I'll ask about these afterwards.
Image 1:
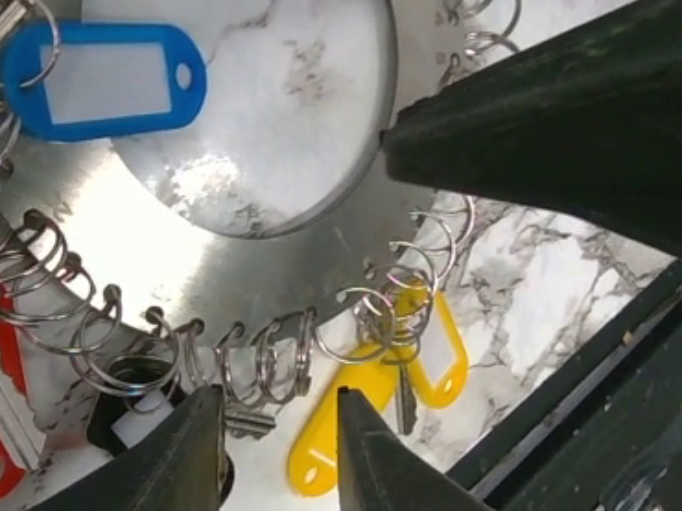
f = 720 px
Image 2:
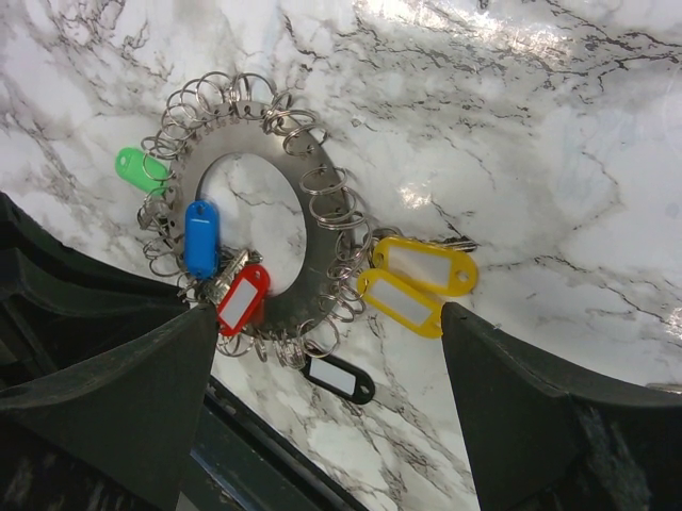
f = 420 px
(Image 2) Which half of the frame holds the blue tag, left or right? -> left
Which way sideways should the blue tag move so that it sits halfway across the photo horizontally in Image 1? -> right
